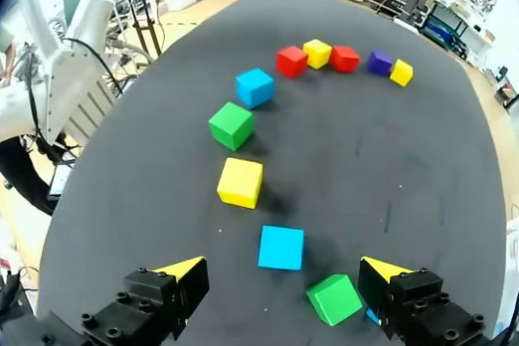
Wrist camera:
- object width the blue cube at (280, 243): 1.2 in.
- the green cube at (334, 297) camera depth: 5.4 in.
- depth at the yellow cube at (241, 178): 6.3 in.
